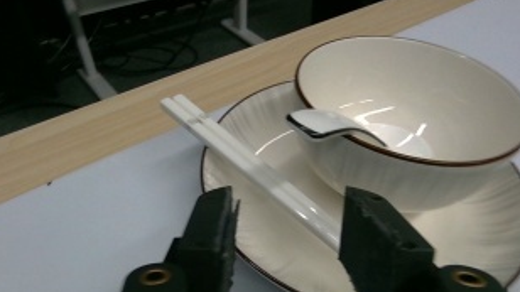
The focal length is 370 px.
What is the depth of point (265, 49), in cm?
39.6
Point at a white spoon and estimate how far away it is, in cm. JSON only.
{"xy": [323, 124], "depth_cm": 13.6}
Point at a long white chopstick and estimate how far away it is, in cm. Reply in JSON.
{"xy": [183, 110], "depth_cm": 22.2}
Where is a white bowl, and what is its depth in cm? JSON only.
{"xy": [446, 113], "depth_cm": 21.8}
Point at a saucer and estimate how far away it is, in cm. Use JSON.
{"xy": [478, 232], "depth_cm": 20.3}
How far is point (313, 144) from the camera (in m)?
0.178
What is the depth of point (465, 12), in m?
0.444
